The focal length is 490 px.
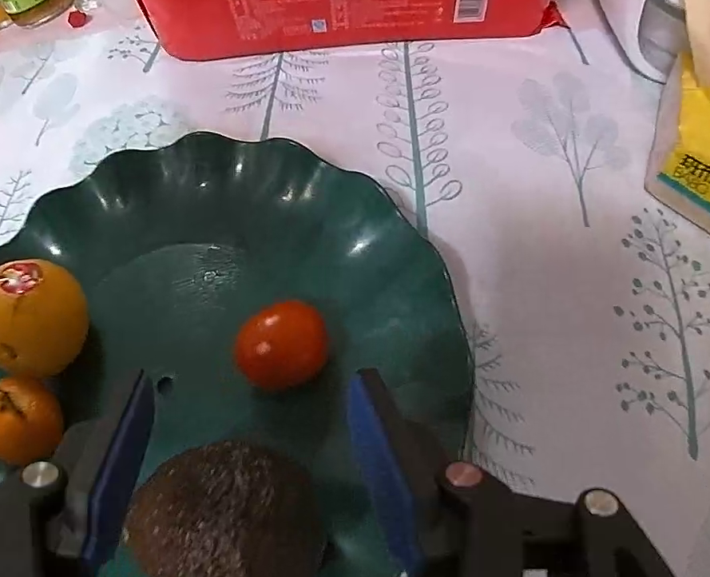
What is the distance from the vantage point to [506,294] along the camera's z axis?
8.57 inches

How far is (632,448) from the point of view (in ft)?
0.60

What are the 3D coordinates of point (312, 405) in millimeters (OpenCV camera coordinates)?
(-16, 47, 190)

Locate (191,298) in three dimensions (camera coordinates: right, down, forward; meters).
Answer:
(-0.074, 0.005, 0.212)

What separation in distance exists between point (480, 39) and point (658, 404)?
0.25 meters

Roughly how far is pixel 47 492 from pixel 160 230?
181mm

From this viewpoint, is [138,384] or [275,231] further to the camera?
[275,231]

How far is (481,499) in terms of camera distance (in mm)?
77

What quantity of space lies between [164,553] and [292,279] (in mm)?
129

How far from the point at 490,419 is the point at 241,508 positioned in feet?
0.37

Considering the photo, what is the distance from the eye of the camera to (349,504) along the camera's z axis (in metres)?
0.17

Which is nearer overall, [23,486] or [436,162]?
[23,486]

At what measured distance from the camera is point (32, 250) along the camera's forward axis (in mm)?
211

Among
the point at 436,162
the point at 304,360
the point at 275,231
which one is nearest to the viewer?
the point at 304,360

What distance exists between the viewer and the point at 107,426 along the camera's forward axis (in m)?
0.09

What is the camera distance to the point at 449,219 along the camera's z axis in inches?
9.29

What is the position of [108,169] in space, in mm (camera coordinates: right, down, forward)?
(-126, -62, 224)

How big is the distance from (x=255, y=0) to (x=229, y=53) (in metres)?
0.05

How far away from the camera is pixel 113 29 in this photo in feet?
1.09

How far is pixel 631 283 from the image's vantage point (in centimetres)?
21.8

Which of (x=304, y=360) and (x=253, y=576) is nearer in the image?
(x=253, y=576)

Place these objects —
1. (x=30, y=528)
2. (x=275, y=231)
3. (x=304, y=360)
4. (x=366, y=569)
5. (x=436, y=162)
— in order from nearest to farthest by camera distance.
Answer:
(x=30, y=528), (x=366, y=569), (x=304, y=360), (x=275, y=231), (x=436, y=162)

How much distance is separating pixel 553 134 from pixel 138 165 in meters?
0.23
